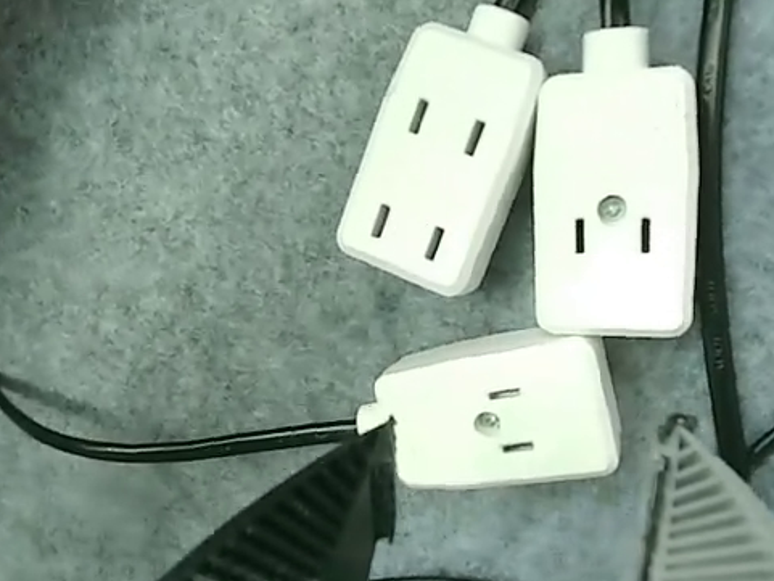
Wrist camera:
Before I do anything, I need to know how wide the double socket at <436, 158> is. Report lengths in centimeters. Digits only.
3.0
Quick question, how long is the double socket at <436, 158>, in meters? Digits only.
0.054
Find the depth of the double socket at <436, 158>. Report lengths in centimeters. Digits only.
13.9
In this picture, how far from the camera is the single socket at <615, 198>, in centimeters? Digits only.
13.5
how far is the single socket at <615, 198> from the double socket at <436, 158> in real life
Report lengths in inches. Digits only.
1.4
